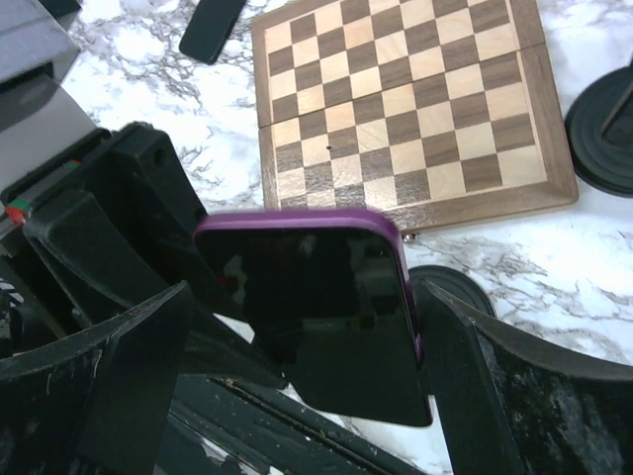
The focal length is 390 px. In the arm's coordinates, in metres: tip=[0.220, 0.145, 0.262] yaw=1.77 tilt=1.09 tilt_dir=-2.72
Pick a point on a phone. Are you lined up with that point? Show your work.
Phone: at (315, 277)
Where the gripper would land, going straight down: (303, 291)
Gap right in the image ≈ 0.013 m
Gap up in the image ≈ 0.004 m
Image right, in the arm's axes = (cos(yaw), sin(yaw)) = (cos(1.77), sin(1.77)) = (-0.198, 0.980)
Image up, in the arm's axes = (-sin(yaw), cos(yaw)) = (-0.980, -0.198)
Move = gap right × image right + gap up × image up = 0.013 × (-0.198, 0.980) + 0.004 × (-0.980, -0.198) = (-0.006, 0.012) m
Goal = tip + move = (0.220, 0.145) + (-0.006, 0.012) = (0.214, 0.157) m
Distance to move = √((-0.006)² + 0.012²) = 0.013 m
Lined up (within 0.02 m)? 0.013 < 0.02, so yes
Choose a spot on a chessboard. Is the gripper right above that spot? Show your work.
Chessboard: at (413, 109)
Where the gripper would land, going straight down: (303, 291)
Gap right in the image ≈ 0.013 m
Gap up in the image ≈ 0.181 m
Image right, in the arm's axes = (cos(yaw), sin(yaw)) = (cos(1.77), sin(1.77)) = (-0.198, 0.980)
Image up, in the arm's axes = (-sin(yaw), cos(yaw)) = (-0.980, -0.198)
Move = gap right × image right + gap up × image up = 0.013 × (-0.198, 0.980) + 0.181 × (-0.980, -0.198) = (-0.180, -0.023) m
Goal = tip + move = (0.220, 0.145) + (-0.180, -0.023) = (0.040, 0.122) m
Distance to move = √((-0.180)² + (-0.023)²) = 0.181 m
Lined up (within 0.02 m)? 0.181 ≥ 0.02, so no
